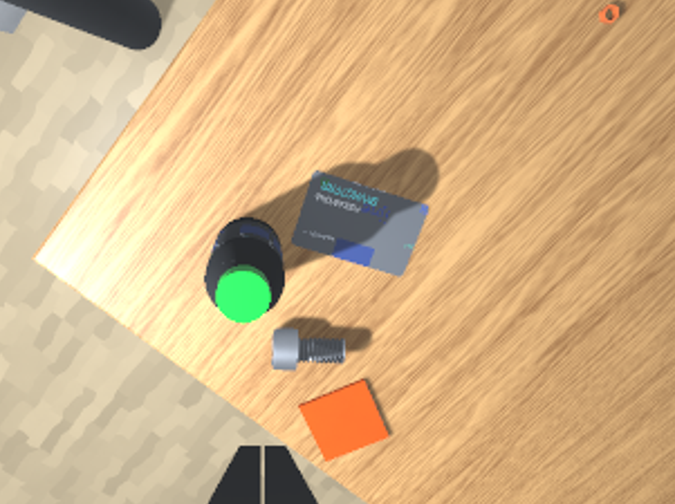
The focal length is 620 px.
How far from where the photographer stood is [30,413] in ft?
4.104

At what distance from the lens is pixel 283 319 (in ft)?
1.511

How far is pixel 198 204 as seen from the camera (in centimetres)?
43.4

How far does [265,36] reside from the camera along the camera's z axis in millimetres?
417

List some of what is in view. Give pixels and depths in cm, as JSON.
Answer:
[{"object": "card", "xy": [359, 222], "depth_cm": 45.0}, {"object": "bottle", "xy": [245, 269], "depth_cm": 33.7}, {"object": "bolt", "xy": [303, 350], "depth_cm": 44.5}, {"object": "tile", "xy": [344, 420], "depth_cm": 48.1}]

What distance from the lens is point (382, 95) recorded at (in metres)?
0.434
